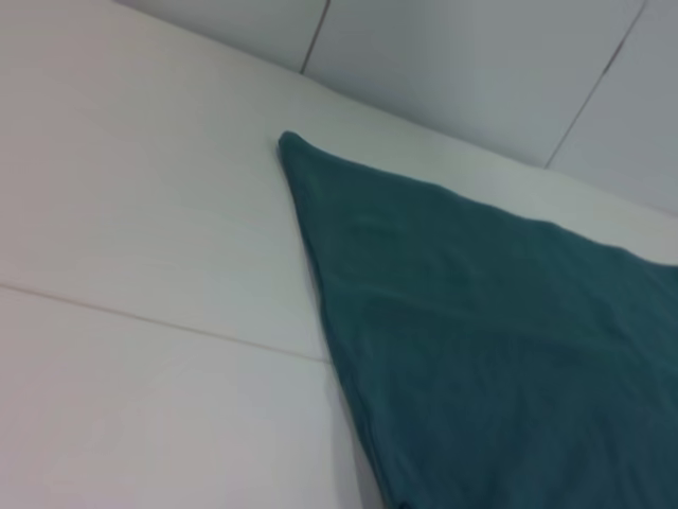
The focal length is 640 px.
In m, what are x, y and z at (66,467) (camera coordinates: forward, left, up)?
(0.235, 0.096, -0.075)

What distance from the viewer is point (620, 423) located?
0.415 m

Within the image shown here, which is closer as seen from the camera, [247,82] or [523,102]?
[247,82]

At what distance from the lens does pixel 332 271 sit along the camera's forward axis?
1.409 ft

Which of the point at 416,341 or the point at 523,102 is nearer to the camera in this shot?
the point at 416,341

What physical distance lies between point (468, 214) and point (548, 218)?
16.6cm

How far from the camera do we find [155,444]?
25.9 cm

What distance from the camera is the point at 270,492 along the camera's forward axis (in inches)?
10.34

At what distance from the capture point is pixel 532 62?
0.880 metres

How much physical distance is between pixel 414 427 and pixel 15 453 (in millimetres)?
183

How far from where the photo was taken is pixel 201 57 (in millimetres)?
736

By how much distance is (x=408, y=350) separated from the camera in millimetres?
388

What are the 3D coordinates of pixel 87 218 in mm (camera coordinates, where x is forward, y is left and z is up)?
(375, 141, 23)

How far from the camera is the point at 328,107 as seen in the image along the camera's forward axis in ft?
2.544

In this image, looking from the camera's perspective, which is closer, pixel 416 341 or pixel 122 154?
pixel 416 341

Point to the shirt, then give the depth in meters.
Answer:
[478, 339], 0.432 meters

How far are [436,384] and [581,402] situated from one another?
4.44 inches

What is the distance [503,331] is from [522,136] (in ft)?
1.800
